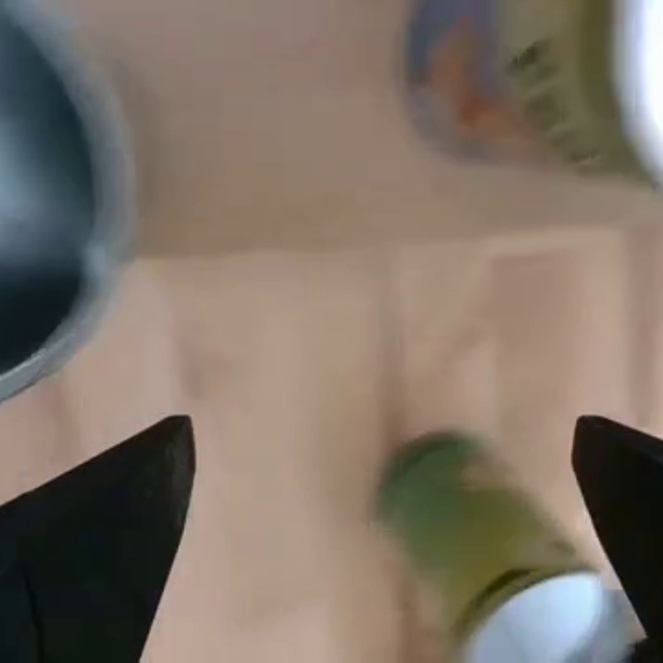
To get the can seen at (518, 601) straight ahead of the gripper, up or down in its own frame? Down.
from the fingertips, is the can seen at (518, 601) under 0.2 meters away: Yes.
